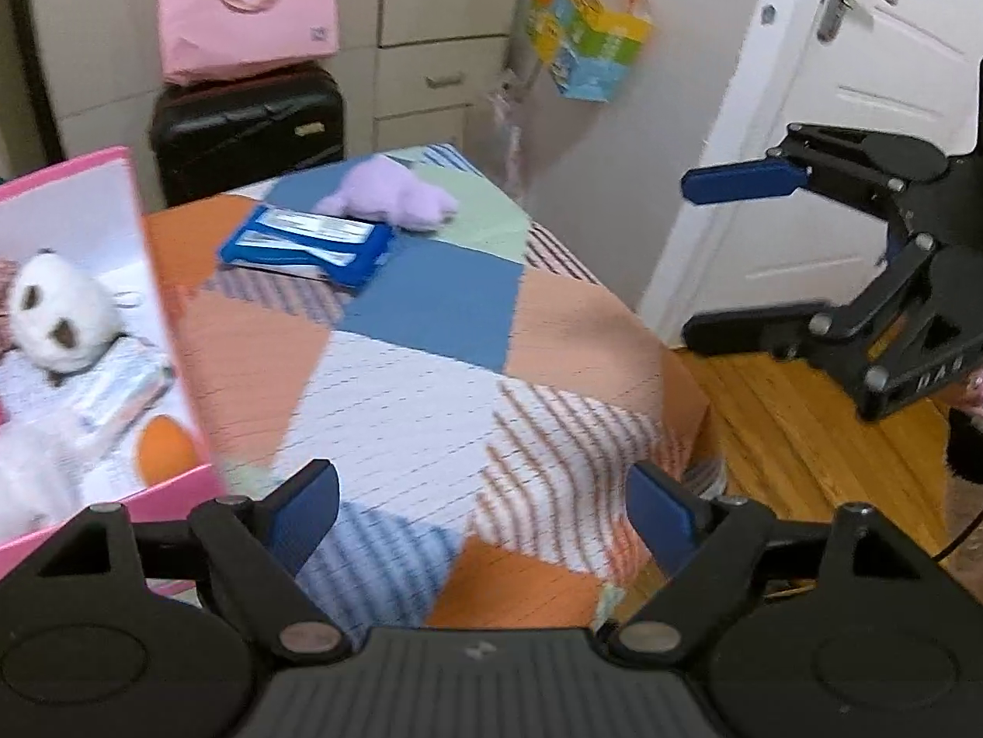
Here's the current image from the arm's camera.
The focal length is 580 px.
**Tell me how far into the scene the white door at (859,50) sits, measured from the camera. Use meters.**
It's 0.793 m away.

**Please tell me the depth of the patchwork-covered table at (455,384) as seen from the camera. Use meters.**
About 0.387 m.

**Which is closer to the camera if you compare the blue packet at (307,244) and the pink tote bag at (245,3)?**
The closer one is the blue packet.

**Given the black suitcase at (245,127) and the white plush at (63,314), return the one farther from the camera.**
The black suitcase.

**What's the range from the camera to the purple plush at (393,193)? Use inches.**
18.6 in, roughly.

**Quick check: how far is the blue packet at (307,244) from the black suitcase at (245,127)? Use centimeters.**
Straight line: 59.3 cm.

